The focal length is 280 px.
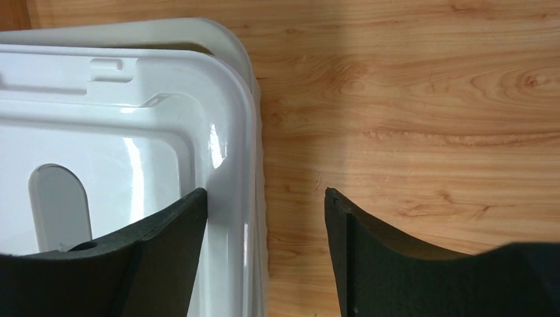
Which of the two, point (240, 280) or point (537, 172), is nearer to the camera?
point (240, 280)

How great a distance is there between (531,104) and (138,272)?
328mm

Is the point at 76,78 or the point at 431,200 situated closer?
the point at 76,78

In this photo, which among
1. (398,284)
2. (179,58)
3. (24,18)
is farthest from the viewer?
(24,18)

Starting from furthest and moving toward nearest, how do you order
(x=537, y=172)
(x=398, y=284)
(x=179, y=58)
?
(x=537, y=172) → (x=179, y=58) → (x=398, y=284)

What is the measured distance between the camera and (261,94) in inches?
11.34

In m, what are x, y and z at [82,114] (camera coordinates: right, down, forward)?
(-0.108, -0.024, 0.157)

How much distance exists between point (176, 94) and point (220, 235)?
77 mm

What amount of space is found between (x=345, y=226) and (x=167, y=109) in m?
0.10

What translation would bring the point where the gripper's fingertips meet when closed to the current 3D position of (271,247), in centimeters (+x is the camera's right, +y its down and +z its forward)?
(-0.1, 8.6, 18.1)

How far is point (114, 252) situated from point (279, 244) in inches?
10.86

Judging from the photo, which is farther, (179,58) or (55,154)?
(55,154)

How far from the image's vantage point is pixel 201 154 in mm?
148

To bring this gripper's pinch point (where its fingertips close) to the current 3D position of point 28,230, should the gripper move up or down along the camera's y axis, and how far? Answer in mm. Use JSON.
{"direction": "down", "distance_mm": 29}

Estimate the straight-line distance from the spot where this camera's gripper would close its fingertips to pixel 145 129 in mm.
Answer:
73

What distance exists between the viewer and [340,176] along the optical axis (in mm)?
296

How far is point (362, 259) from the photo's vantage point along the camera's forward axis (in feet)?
0.27

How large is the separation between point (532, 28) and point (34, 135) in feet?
1.25

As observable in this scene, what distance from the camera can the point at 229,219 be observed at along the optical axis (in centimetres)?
15.0

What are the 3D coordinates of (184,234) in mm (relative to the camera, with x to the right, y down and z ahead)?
(-36, 30, 111)

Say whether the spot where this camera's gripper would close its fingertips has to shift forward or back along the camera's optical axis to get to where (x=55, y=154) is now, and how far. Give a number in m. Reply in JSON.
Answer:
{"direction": "forward", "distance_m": 0.021}

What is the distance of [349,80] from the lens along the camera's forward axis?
0.892 feet

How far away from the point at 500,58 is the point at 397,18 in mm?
97

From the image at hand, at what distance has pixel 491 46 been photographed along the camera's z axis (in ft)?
0.81

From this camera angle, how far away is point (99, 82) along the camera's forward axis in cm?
14.6

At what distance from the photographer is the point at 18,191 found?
0.18 m

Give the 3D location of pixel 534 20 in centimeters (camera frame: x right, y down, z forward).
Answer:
(21.6, -11.5, 23.7)
